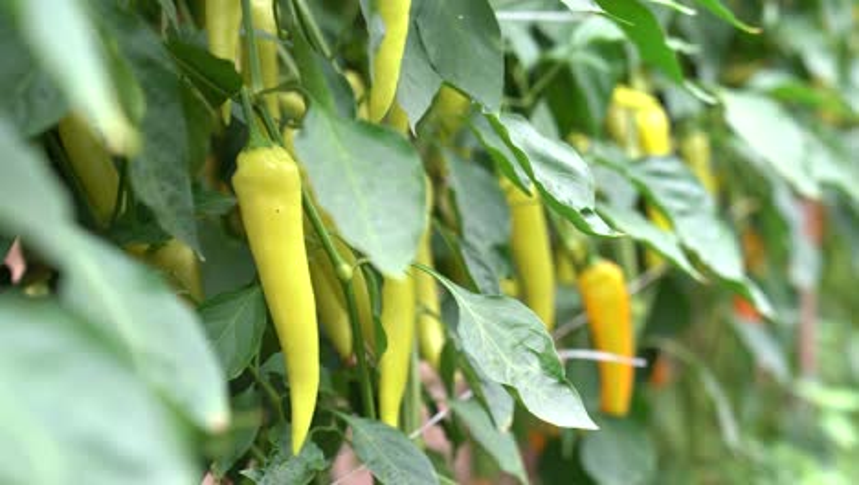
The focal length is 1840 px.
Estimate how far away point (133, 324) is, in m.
0.64
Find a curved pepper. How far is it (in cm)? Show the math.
Pixel: (281, 269)
Opposite edges: (263, 147), (300, 449)
Span in pixels = sqrt((300 - 263)^2 + (449 - 147)^2) = 304 px
Physical span: about 14.7 cm
Depth = focal length * physical span / span in pixels = 1840 * 14.7 / 304 = 89.0 cm
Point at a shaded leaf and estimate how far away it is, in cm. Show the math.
Pixel: (366, 186)
Opposite edges: (316, 107), (413, 258)
Span in pixels = sqrt((413 - 316)^2 + (258 - 107)^2) = 179 px
Physical span: about 7.7 cm
Depth = focal length * physical span / span in pixels = 1840 * 7.7 / 179 = 79.2 cm
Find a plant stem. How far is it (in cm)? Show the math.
Pixel: (349, 302)
Opposite edges: (305, 191), (375, 417)
Span in pixels = sqrt((375 - 305)^2 + (417 - 191)^2) = 237 px
Physical span: about 12.3 cm
Depth = focal length * physical span / span in pixels = 1840 * 12.3 / 237 = 95.5 cm
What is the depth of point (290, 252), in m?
0.89
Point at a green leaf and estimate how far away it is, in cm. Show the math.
Pixel: (145, 326)
Opposite edges: (65, 236), (228, 419)
Span in pixels = sqrt((228 - 65)^2 + (419 - 236)^2) = 245 px
Physical span: about 8.6 cm
Depth = focal length * physical span / span in pixels = 1840 * 8.6 / 245 = 64.6 cm
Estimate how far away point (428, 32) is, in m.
0.97
